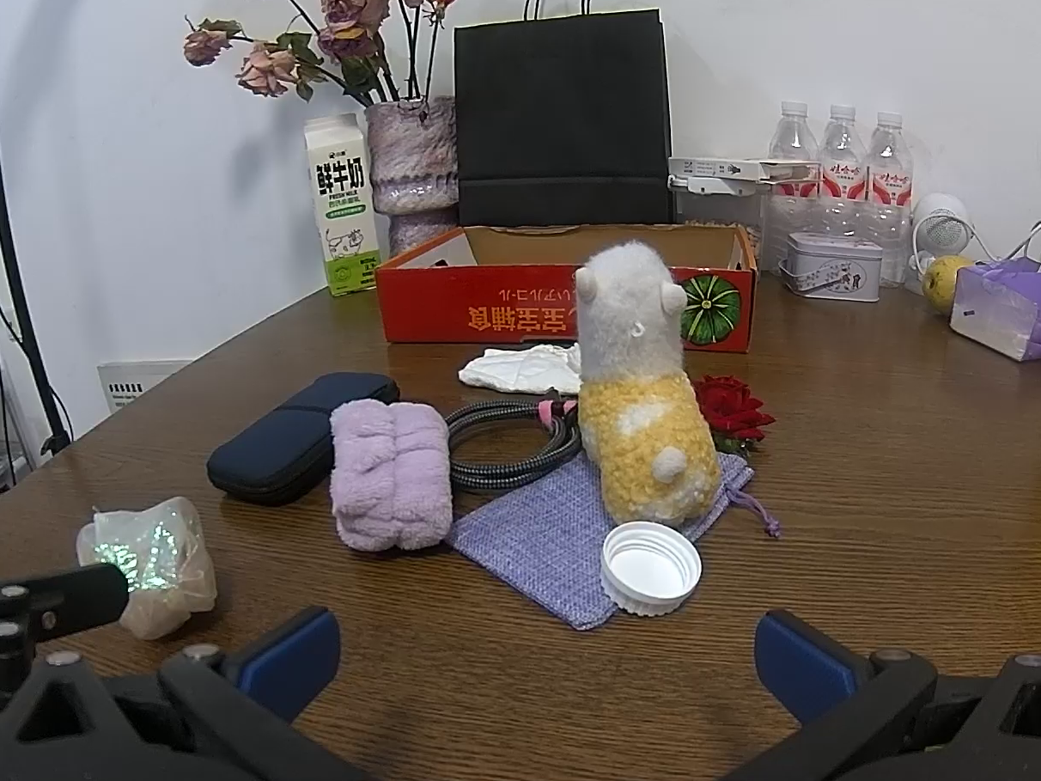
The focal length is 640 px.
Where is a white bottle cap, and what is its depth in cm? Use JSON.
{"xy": [650, 565], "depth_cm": 25.0}
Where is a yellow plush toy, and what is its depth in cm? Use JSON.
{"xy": [645, 434], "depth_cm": 27.0}
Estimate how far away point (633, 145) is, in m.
0.647
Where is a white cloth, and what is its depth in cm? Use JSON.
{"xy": [545, 368], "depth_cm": 45.9}
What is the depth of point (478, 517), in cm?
30.9
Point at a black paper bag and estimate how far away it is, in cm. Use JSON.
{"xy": [564, 124], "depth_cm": 65.8}
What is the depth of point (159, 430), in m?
0.448
